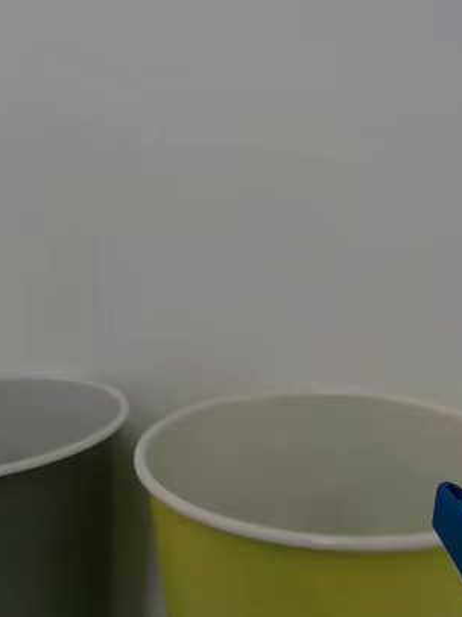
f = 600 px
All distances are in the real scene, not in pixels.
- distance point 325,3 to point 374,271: 16.4 centimeters.
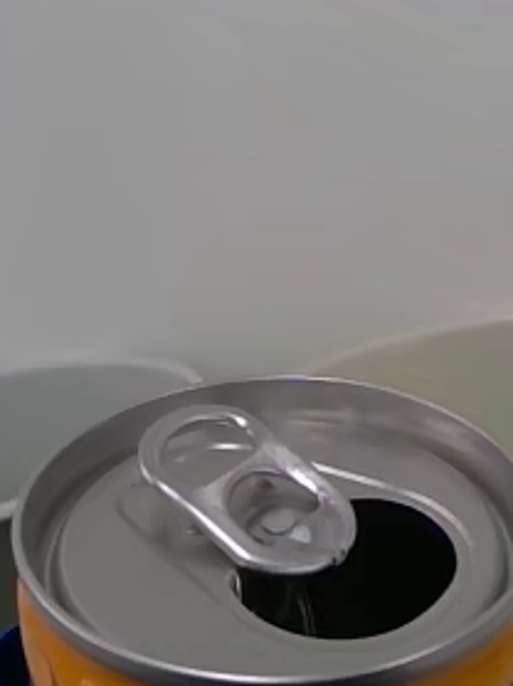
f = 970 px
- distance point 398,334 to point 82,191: 16.1 centimeters.
